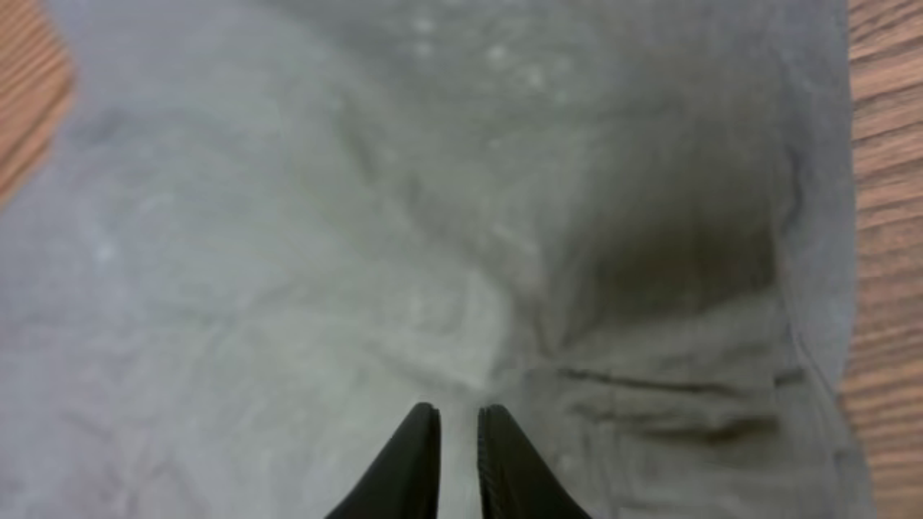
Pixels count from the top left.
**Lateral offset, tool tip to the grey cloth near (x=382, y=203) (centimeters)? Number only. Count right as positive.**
-2.7

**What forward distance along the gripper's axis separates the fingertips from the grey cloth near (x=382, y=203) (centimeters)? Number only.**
8.8

